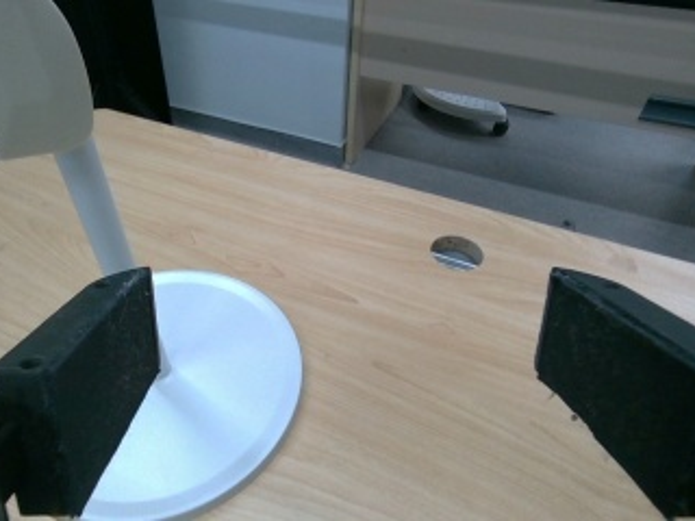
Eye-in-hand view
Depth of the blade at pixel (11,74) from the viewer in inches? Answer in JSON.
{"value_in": 6.8}
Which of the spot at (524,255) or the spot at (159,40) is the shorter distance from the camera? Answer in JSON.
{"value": "spot at (524,255)"}
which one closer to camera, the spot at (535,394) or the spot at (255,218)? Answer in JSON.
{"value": "spot at (535,394)"}
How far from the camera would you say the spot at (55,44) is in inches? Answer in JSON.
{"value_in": 7.0}
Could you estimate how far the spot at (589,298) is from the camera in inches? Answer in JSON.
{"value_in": 3.4}
